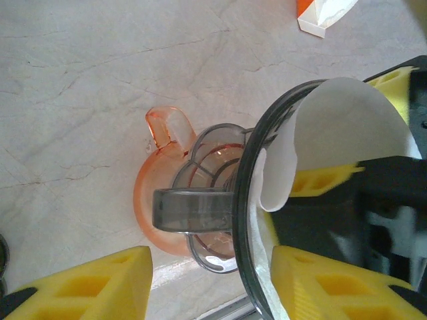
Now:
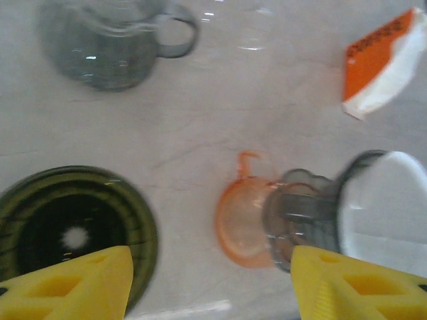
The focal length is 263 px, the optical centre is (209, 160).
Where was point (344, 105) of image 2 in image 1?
[300, 20]
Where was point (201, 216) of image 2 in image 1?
[117, 205]
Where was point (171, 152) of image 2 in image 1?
[51, 130]
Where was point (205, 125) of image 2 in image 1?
[98, 82]
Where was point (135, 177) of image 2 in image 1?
[0, 177]
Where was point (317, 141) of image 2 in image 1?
[267, 74]
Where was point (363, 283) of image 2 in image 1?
on the gripper
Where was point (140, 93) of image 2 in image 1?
out of view
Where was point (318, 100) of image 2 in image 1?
[263, 19]
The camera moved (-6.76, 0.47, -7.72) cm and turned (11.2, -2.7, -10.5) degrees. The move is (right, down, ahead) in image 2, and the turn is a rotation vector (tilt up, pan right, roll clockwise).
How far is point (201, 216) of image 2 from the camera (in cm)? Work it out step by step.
In image 1: (117, 205)
Lens distortion: small
Without the rotation = (117, 205) rotated by (-11.2, 2.7, 10.5) degrees = (115, 242)
Disparity in x = 115 - 201 = -86 px
Pixels from centre = 115 - 209 = -94 px
Depth = (focal length × move right - pixels from centre × move ahead) / disparity = (263 × (-6.76) - (-94) × (-7.72)) / (-86) = (-1777.88 - 725.68) / (-86) = -2503.56 / (-86) = 29.1 cm
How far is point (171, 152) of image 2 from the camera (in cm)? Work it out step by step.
In image 1: (51, 130)
Lens distortion: small
Without the rotation = (51, 130) rotated by (-11.2, 2.7, 10.5) degrees = (72, 155)
Disparity in x = 72 - 171 = -99 px
Pixels from centre = 72 - 209 = -137 px
Depth = (focal length × move right - pixels from centre × move ahead) / disparity = (263 × (-6.76) - (-137) × (-7.72)) / (-99) = (-1777.88 - 1057.64) / (-99) = -2835.52 / (-99) = 28.6 cm
